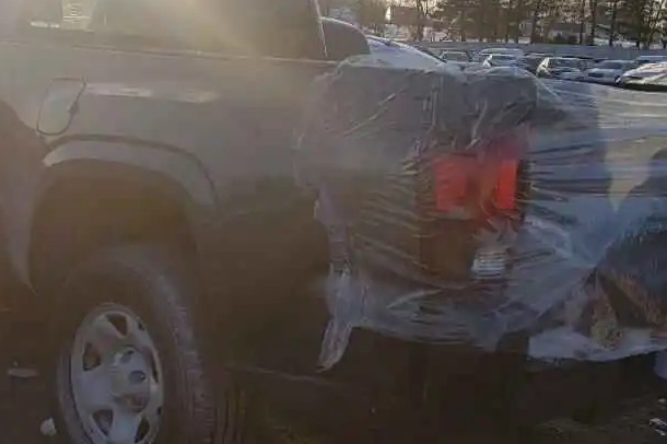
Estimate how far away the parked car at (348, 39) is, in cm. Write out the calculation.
Edges: (324, 39), (367, 39)
True span ≈ 24.0 cm
Span in the image = 367 − 324 = 43 px
Focal length ≈ 1000 px
Depth = focal length × true span / span in the image = 1000 × 24.0 / 43 = 558.1 cm
